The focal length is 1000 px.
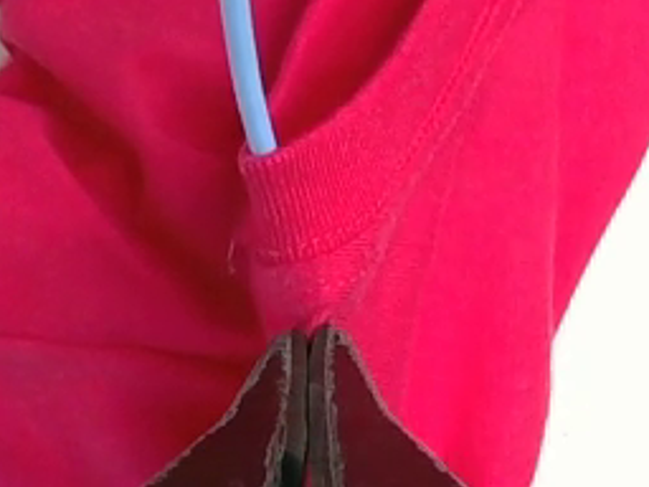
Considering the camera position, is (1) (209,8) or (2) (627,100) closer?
(1) (209,8)

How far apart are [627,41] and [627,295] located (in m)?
0.058

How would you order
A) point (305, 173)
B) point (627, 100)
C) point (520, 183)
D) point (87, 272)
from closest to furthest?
point (305, 173), point (87, 272), point (520, 183), point (627, 100)

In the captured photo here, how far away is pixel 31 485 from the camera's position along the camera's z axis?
0.568 ft

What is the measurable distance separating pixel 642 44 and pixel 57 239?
0.132 m

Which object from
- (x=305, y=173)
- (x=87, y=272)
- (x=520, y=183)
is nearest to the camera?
(x=305, y=173)

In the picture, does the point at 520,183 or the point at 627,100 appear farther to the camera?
the point at 627,100

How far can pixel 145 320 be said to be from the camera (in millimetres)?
173

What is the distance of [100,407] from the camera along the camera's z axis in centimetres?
17.0

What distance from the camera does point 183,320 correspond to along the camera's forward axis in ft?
0.566

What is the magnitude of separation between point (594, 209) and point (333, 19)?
0.254ft

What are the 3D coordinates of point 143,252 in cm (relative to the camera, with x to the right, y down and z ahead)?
(-3.2, 0.1, 17.3)

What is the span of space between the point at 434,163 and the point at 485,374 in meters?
0.044

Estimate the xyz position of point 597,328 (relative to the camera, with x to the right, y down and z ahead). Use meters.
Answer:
(0.063, 0.020, 0.230)

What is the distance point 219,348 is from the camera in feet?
0.565

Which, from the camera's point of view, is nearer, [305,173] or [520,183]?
[305,173]

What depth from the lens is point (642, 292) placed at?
0.762 ft

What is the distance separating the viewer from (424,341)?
188mm

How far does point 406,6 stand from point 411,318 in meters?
0.058

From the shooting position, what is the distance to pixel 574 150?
0.702ft

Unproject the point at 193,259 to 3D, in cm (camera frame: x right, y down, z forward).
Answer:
(-2.3, 0.3, 17.5)

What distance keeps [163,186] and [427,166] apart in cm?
4.7

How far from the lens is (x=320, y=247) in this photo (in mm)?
153
